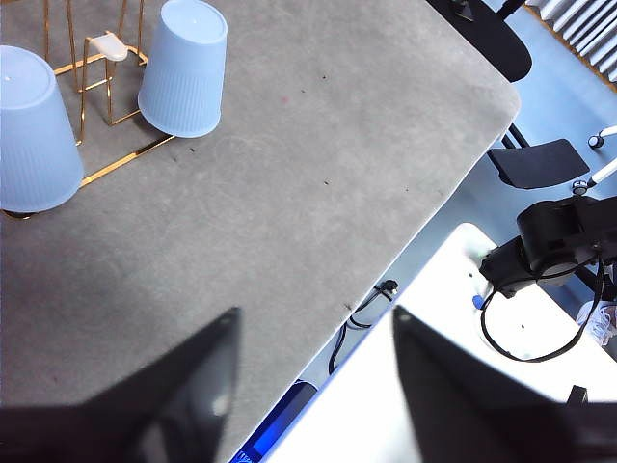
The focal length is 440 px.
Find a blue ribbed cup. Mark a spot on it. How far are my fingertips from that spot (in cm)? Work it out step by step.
Where the fingertips would meet: at (315, 320), depth ≈ 13.3 cm
Blue ribbed cup: at (178, 100), depth ≈ 41.7 cm
Forward = object depth - fingertip depth = 41.7 - 13.3 = 28.4 cm
Right of the fingertips ≈ -13.0 cm
Down from the fingertips ≈ -15.2 cm
Straight-line distance = √(forward² + right² + down²) = √(28.4² + (-13.0)² + (-15.2)²) = 34.7 cm
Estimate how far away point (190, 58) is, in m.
0.383
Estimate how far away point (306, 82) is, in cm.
63.0
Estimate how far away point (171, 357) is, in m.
0.097
